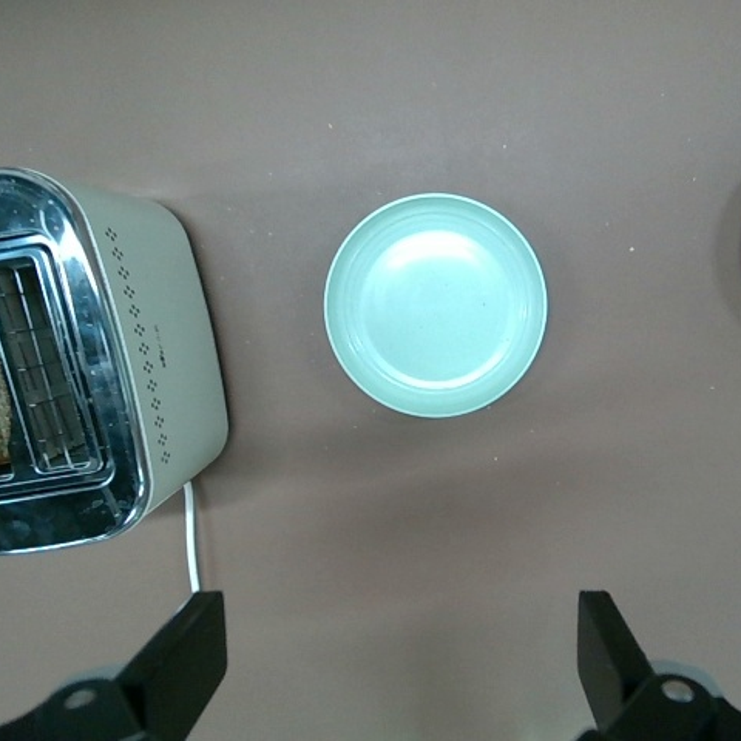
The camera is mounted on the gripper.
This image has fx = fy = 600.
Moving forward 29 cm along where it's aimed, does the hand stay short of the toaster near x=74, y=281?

no

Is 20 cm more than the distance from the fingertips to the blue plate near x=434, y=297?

no

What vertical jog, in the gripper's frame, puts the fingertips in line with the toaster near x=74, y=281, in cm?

up: 10 cm

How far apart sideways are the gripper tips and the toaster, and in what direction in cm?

left: 22 cm

